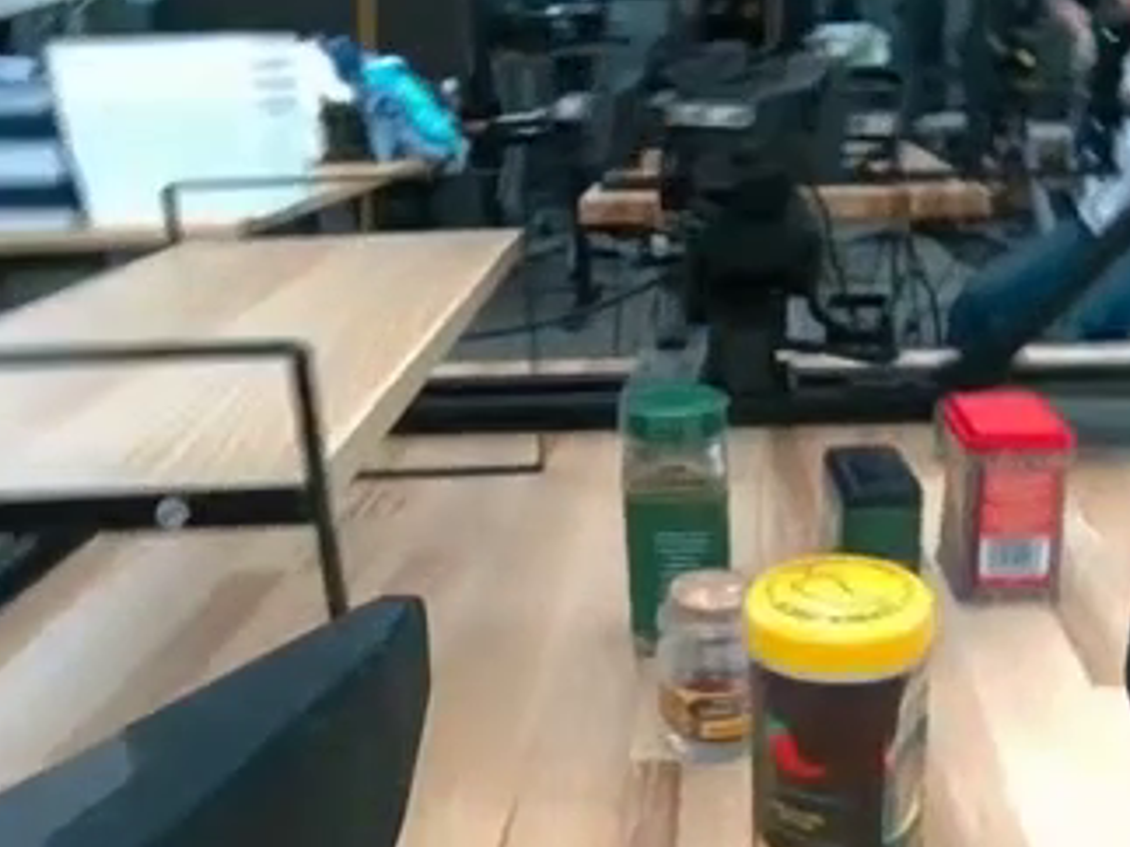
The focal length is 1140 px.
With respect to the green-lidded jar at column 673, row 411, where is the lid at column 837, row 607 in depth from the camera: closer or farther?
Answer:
closer
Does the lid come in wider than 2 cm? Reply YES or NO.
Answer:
YES
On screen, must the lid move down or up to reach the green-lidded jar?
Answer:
up
